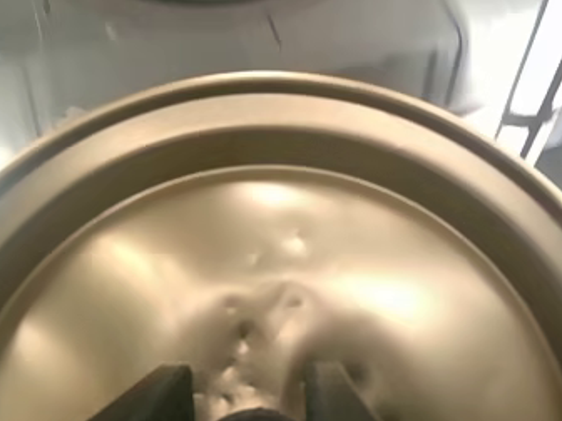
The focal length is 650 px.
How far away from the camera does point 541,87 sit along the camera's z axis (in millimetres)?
2407

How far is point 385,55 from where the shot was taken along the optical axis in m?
2.355

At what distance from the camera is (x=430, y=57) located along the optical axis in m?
2.382

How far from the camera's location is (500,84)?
8.320ft

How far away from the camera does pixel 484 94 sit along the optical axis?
255.6 cm

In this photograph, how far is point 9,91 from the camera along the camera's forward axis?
2.556m

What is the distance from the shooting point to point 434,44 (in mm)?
2340

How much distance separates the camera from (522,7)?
7.699 feet
